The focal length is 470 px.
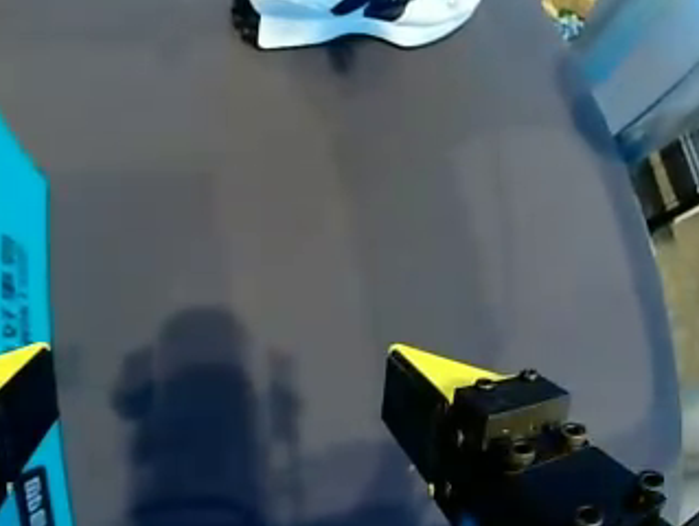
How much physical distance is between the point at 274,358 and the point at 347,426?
0.262 feet

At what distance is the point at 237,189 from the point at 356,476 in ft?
0.835

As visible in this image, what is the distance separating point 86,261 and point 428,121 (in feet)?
1.112

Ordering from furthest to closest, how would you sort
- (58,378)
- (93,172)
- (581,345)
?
(581,345) > (93,172) > (58,378)

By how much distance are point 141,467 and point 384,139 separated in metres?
0.347

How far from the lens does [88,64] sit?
0.356 meters

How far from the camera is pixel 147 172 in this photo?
35.0 cm

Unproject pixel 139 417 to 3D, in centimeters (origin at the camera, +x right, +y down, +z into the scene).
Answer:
(-14.7, 12.1, 30.7)

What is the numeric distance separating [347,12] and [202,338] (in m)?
0.320

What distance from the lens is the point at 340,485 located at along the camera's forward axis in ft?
1.112

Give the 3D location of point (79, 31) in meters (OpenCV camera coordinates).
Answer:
(-0.261, -0.228, 0.361)

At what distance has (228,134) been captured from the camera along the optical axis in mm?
379

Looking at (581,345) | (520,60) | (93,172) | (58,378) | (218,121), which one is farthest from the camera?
(520,60)

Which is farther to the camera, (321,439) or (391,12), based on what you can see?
(391,12)

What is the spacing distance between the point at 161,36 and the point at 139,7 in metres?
0.050

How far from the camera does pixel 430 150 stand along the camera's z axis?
434mm

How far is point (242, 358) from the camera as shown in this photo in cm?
34.0

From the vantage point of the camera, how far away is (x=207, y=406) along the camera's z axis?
0.324 metres

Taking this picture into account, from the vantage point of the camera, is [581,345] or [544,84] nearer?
[581,345]

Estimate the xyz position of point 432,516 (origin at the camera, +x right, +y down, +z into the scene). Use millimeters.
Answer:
(84, 216, 353)

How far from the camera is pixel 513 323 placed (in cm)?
41.5

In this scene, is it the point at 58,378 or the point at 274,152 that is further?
the point at 274,152

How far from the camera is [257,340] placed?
34.7 cm
